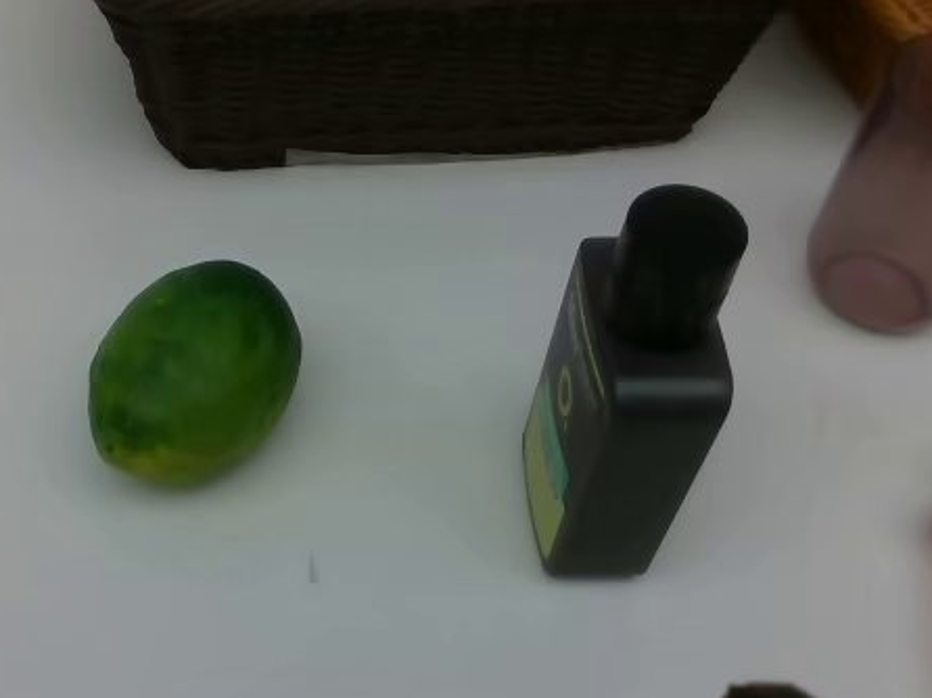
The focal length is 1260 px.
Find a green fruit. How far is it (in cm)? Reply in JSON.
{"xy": [195, 368], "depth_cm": 39.2}
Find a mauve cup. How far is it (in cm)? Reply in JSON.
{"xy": [893, 239], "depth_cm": 46.6}
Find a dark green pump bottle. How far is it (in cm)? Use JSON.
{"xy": [632, 400], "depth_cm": 34.4}
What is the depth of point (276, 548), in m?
0.430
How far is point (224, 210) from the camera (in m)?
0.521
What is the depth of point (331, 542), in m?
0.433
